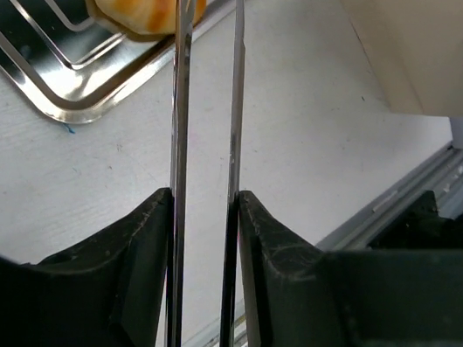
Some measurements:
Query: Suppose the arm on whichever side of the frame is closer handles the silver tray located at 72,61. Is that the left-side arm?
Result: Yes
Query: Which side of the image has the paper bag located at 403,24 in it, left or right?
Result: Right
